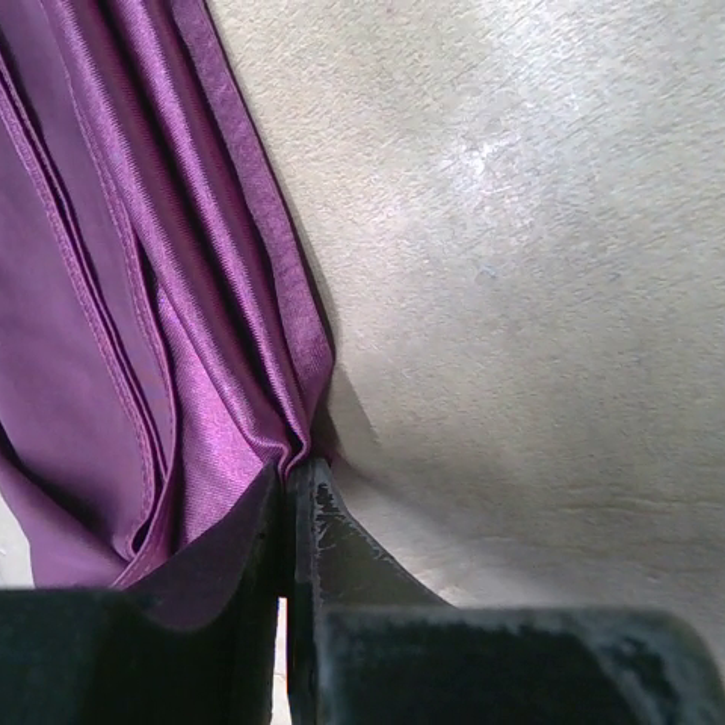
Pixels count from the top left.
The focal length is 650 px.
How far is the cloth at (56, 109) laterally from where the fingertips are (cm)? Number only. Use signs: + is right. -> -6.4
